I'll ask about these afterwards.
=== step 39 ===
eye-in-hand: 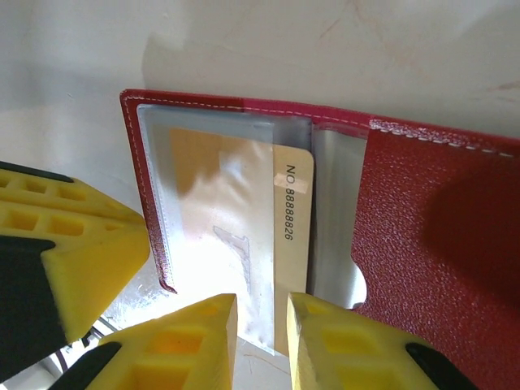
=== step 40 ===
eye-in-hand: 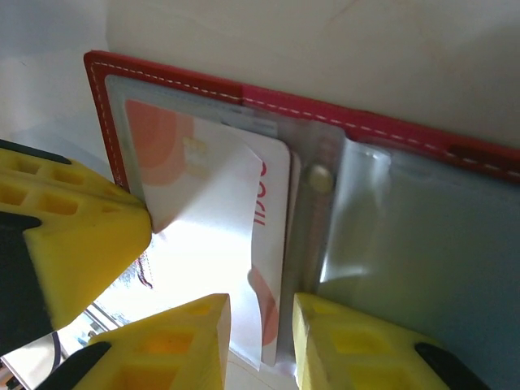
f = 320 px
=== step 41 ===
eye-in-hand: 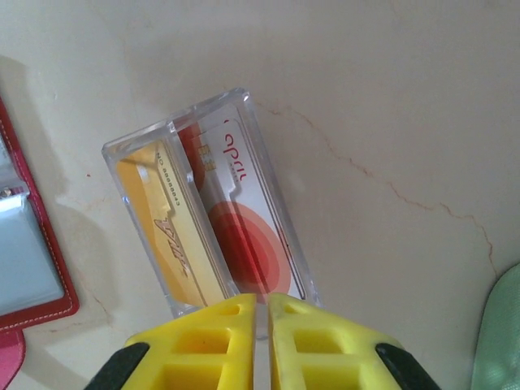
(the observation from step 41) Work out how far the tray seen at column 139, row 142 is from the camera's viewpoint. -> 145 millimeters
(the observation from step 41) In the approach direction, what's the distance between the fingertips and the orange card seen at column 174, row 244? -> 62 millimeters
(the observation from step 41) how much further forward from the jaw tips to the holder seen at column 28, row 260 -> 70 millimeters
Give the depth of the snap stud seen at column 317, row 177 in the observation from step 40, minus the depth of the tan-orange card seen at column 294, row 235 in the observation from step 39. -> -29 millimeters
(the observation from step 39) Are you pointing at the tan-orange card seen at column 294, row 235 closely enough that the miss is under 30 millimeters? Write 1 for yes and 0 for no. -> 1
